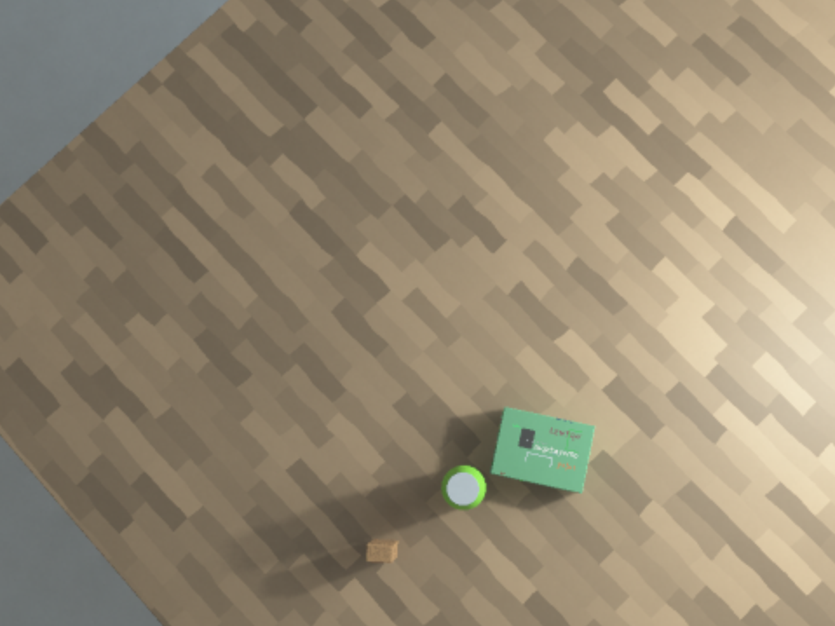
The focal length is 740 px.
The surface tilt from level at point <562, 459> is 0°.
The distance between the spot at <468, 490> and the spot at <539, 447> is 0.11 m.
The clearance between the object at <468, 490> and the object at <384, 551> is 0.07 m.
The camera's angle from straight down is 13°.
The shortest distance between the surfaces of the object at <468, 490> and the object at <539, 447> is 0.01 m.
